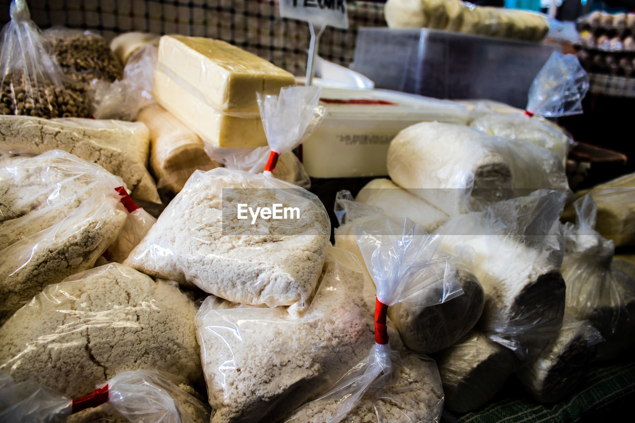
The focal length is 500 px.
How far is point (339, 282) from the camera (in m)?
0.503
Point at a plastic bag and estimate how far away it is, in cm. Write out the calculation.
Pixel: (240, 238)
Edge pixels: (147, 236), (328, 242)
Size in the image = sqrt((328 - 147)^2 + (242 - 236)^2) = 181 px
True size ≈ 17.9 cm
Distance from the camera = focal length * true size / size in the image = 500 * 17.9 / 181 = 49.4 cm
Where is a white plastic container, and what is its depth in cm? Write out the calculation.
Pixel: (367, 129)
Edge pixels: (301, 155), (460, 104)
Size in the image = sqrt((460 - 301)^2 + (155 - 104)^2) = 167 px
True size ≈ 25.7 cm
Distance from the camera = focal length * true size / size in the image = 500 * 25.7 / 167 = 76.9 cm
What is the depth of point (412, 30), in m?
0.955
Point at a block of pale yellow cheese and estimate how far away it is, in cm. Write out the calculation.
Pixel: (221, 72)
Edge pixels: (158, 49), (278, 92)
Size in the image = sqrt((278 - 158)^2 + (92 - 49)^2) = 127 px
True size ≈ 15.9 cm
Distance from the camera = focal length * true size / size in the image = 500 * 15.9 / 127 = 62.6 cm
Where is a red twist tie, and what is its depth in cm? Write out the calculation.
Pixel: (380, 322)
Edge pixels: (378, 298), (381, 344)
Size in the image = sqrt((381 - 378)^2 + (344 - 298)^2) = 46 px
True size ≈ 4.4 cm
Distance from the camera = focal length * true size / size in the image = 500 * 4.4 / 46 = 47.8 cm
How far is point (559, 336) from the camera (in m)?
0.578
